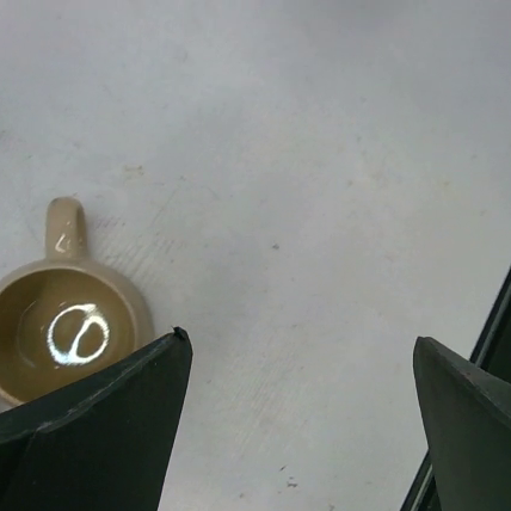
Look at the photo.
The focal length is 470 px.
Operator: Answer up or down. In the frame, which way is the cream mug at (63, 316) from the handle at (67, 227)?
Robot: Down.
Operator: In this image, should the gripper shift left or right to narrow the gap between itself and the handle at (67, 227)?
Robot: Left.
Operator: hand right of the cream mug at (63, 316)?
Robot: Yes.
